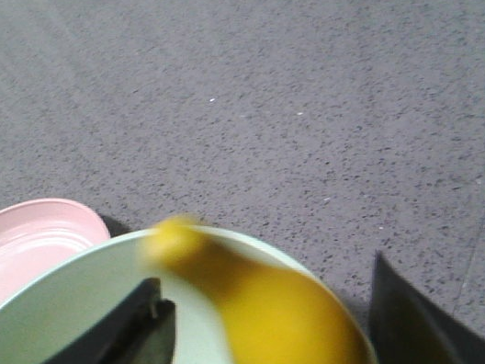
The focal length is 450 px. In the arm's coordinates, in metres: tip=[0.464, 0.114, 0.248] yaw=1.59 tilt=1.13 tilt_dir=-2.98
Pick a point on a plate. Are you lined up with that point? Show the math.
Plate: at (18, 243)
Going straight down, the gripper lands at: (291, 341)
Gap right in the picture ≈ -0.239 m
Gap up in the picture ≈ 0.154 m
Picture right, in the arm's axes = (cos(yaw), sin(yaw)) = (cos(1.59), sin(1.59)) = (-0.019, 1.000)
Picture up, in the arm's axes = (-sin(yaw), cos(yaw)) = (-1.000, -0.019)
Move = gap right * picture right + gap up * picture up = -0.239 * (-0.019, 1.000) + 0.154 * (-1.000, -0.019) = (-0.149, -0.242) m
New position = tip + move = (0.464, 0.114) + (-0.149, -0.242) = (0.315, -0.128) m
Distance to move = sqrt((-0.149)^2 + (-0.242)^2) = 0.284 m
Lined up (within 0.02 m)? 0.284 >= 0.02, so no
